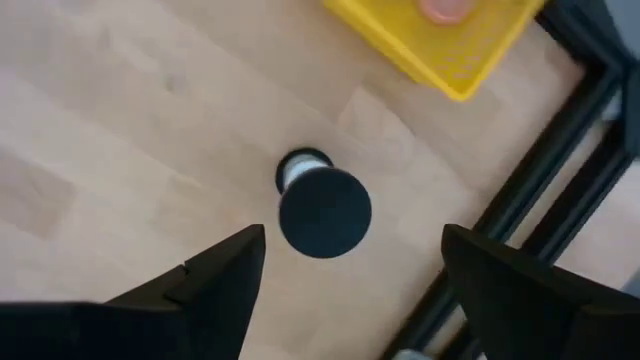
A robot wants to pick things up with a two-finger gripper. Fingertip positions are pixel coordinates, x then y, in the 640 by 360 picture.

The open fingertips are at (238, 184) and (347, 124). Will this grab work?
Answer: No

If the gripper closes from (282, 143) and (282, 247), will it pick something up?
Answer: Yes

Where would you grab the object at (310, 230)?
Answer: [[263, 227], [369, 168]]

